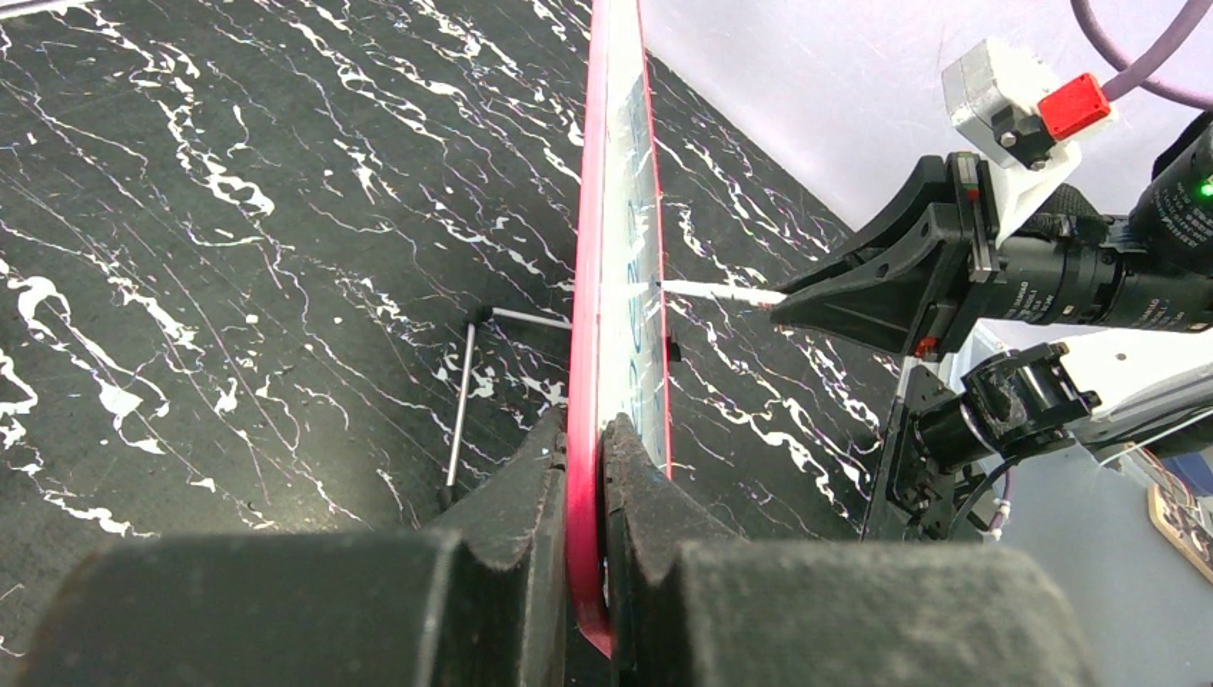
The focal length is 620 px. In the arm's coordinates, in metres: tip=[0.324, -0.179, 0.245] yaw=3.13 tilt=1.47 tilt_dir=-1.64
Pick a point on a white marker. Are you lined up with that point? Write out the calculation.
White marker: pixel (747, 296)
Spot straight below the gripper: (585, 423)
Offset right in the picture: about 0.170 m
Offset up in the picture: about 0.176 m
Picture right, in the arm's axes = (cos(yaw), sin(yaw)) = (cos(3.13), sin(3.13)) = (-1.000, 0.012)
Picture up, in the arm's axes = (-sin(yaw), cos(yaw)) = (-0.012, -1.000)
Move = offset right * picture right + offset up * picture up = 0.170 * (-1.000, 0.012) + 0.176 * (-0.012, -1.000) = (-0.172, -0.174) m
New position = tip + move = (0.324, -0.179) + (-0.172, -0.174) = (0.152, -0.353) m
Length of the move = sqrt((-0.172)^2 + (-0.174)^2) = 0.245 m
Lined up (within 0.02 m)? 0.245 >= 0.02, so no
